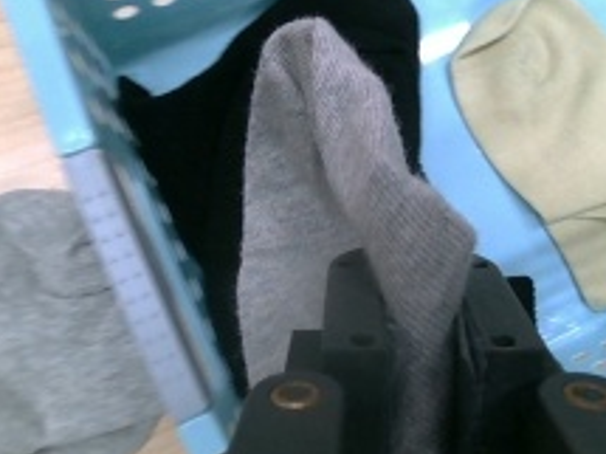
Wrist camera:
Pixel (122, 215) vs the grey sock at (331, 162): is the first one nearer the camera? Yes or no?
no
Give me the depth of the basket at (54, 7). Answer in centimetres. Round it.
Its depth is about 18 centimetres.
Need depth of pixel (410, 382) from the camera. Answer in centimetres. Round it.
Around 9 centimetres.
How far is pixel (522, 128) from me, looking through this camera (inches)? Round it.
Roughly 11 inches from the viewpoint.
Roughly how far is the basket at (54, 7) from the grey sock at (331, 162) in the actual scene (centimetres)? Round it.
That's roughly 12 centimetres.
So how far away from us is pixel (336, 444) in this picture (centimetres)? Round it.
Roughly 6 centimetres from the viewpoint.
